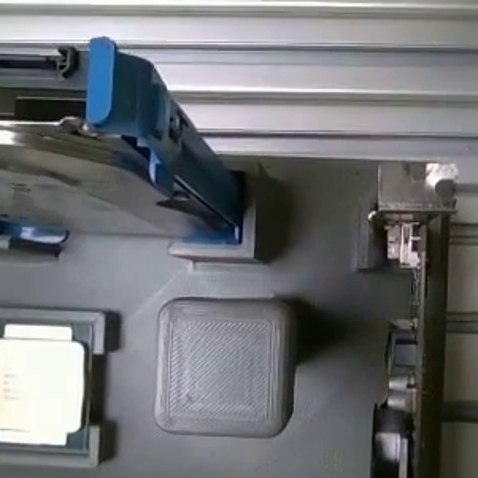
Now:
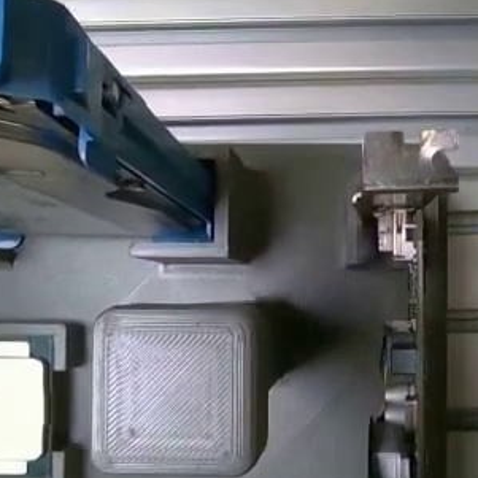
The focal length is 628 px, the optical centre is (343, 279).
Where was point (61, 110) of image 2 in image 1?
[143, 143]
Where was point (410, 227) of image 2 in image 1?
[415, 239]
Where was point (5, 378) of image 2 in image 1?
[50, 359]
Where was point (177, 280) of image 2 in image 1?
[204, 276]
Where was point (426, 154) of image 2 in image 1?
[430, 183]
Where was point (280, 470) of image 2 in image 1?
[291, 451]
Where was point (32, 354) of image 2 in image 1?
[74, 338]
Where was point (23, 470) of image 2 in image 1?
[63, 441]
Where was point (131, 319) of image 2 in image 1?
[190, 309]
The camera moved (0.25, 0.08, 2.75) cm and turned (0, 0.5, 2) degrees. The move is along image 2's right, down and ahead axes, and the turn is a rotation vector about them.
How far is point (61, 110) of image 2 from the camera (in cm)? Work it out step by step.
Same point in image 1: (143, 143)
Lens distortion: small
Without the rotation = (143, 143) rotated by (0, -0.5, -2) degrees = (132, 150)
Disparity in x = 132 − 61 = 71 px
Pixels from centre = 132 − 343 = -211 px
Depth = (focal length × move right − pixels from centre × move ahead) ÷ disparity = (628 × 0.25 − (-211) × 2.75) ÷ 71 = (157 − (-580.25)) ÷ 71 = 737.25 ÷ 71 = 10.4 cm
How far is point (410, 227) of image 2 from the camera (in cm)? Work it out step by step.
Same point in image 1: (415, 239)
Lens distortion: small
Without the rotation = (415, 239) rotated by (0, -0.5, -2) degrees = (408, 237)
Disparity in y = 237 − 227 = 10 px
Pixels from centre = 237 − 279 = -42 px
Depth = (focal length × move down − pixels from centre × move ahead) ÷ disparity = (628 × 0.08 − (-42) × 2.75) ÷ 10 = (50.24 − (-115.5)) ÷ 10 = 165.74 ÷ 10 = 16.6 cm
